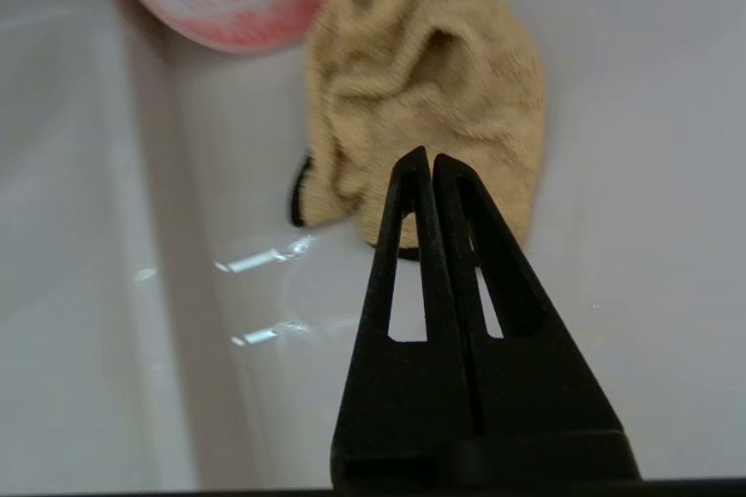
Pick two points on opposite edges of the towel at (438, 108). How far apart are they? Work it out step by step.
Physical size: about 11.7 cm
Edges: (307, 96), (543, 119)
Size in pixels = sqrt((543 - 307)^2 + (119 - 96)^2) = 237 px
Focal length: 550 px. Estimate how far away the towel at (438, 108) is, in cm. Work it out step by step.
Distance = focal length * physical size / size in pixels = 550 * 11.7 / 237 = 27.2 cm
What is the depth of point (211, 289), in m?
0.270
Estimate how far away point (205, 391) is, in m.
0.230
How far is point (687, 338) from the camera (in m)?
0.257
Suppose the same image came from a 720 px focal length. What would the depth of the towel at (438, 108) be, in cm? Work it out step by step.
Distance = focal length * physical size / size in pixels = 720 * 11.7 / 237 = 35.5 cm
